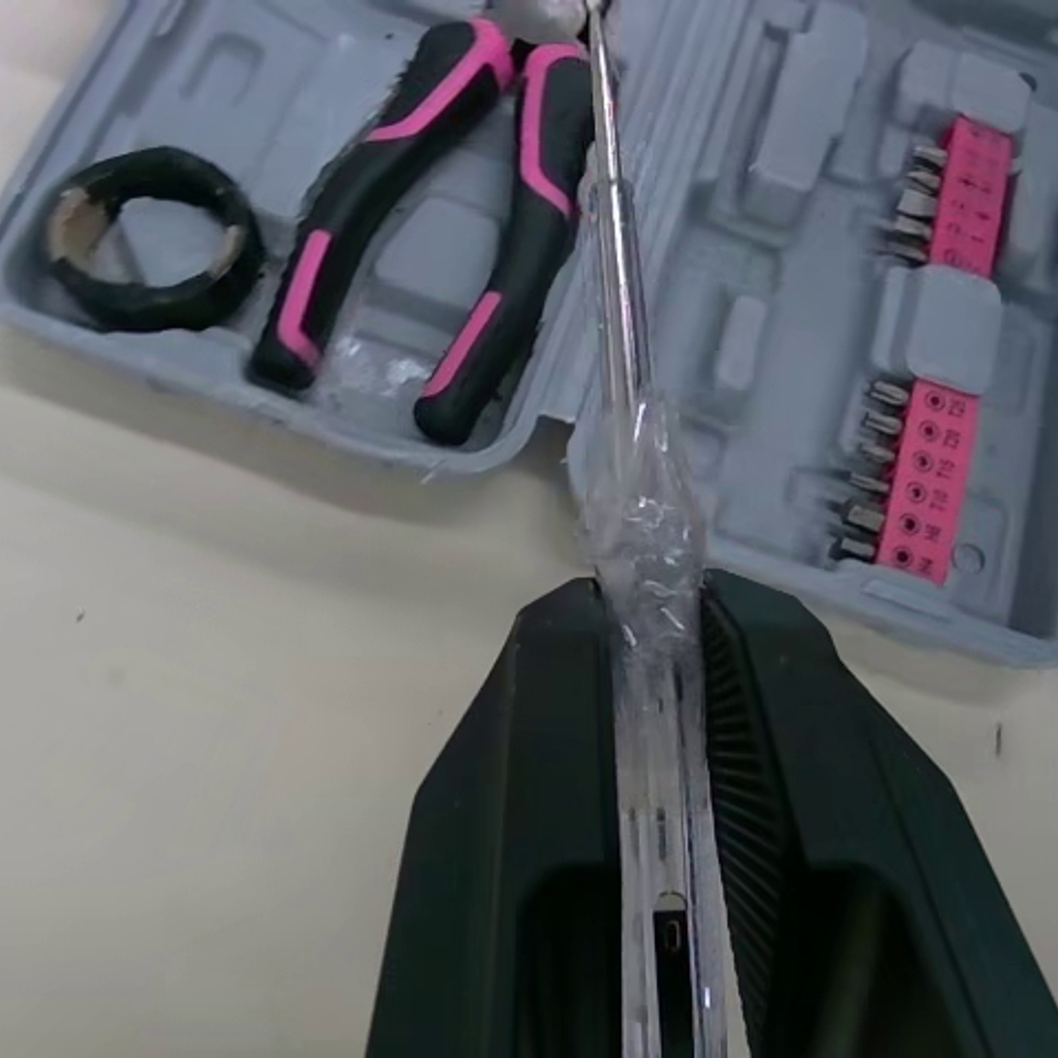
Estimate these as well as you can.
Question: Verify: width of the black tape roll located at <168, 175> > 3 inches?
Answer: No

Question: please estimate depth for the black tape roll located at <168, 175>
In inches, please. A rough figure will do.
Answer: Around 7 inches

